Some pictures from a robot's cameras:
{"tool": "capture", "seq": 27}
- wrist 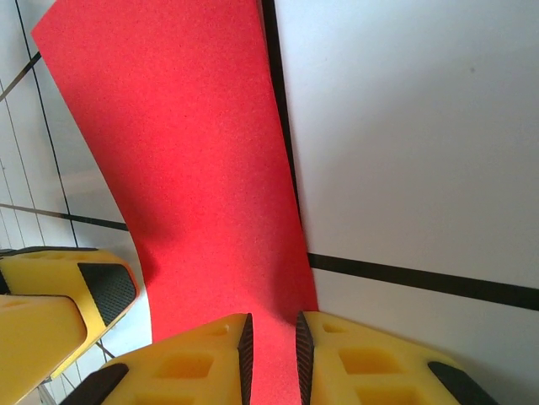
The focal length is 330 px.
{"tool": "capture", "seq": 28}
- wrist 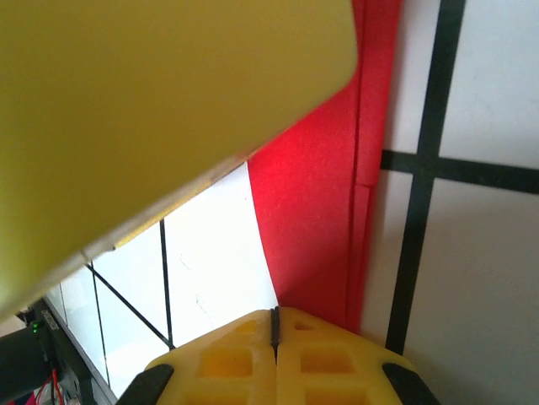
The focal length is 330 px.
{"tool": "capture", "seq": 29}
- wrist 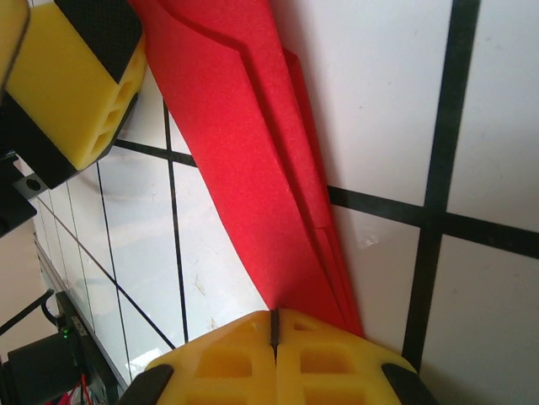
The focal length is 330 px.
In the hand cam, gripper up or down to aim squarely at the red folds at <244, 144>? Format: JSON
{"answer": "up"}

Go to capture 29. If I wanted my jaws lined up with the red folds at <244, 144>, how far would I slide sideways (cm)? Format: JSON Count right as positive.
{"right_cm": -0.8}

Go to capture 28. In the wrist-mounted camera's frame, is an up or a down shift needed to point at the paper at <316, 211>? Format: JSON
{"answer": "up"}

